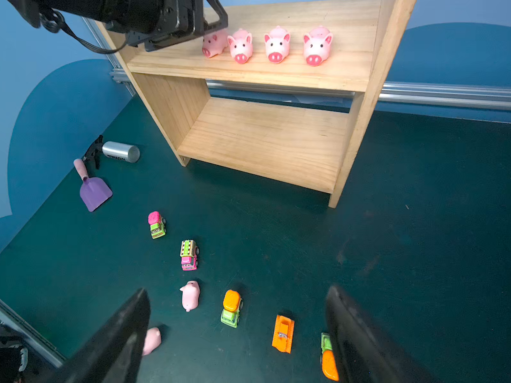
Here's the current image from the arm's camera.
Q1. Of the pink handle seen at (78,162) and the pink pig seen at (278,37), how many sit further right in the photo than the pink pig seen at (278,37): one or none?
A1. none

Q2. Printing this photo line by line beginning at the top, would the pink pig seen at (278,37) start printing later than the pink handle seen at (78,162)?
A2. no

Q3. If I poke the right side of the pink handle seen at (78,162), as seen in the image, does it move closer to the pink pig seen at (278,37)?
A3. no

